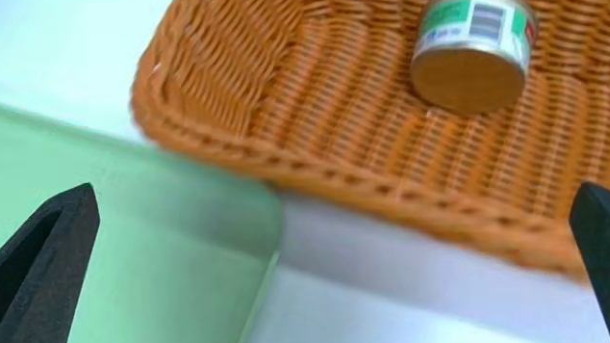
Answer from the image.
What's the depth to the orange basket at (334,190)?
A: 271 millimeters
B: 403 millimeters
A
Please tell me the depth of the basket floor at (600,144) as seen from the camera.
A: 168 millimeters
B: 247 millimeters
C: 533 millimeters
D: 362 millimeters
D
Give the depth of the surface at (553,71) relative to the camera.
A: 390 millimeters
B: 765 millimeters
A
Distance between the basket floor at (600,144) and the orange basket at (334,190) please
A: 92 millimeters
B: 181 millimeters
B
